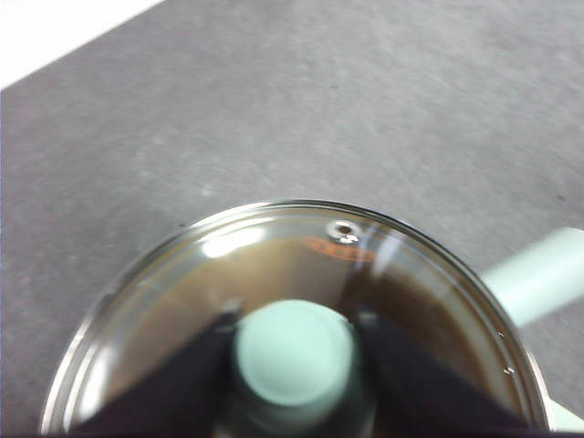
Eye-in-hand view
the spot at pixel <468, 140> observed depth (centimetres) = 39.8
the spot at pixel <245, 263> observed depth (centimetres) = 17.1
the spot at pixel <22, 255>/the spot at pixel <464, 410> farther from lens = spot at pixel <22, 255>
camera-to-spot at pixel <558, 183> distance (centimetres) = 36.5
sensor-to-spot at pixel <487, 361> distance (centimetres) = 14.5
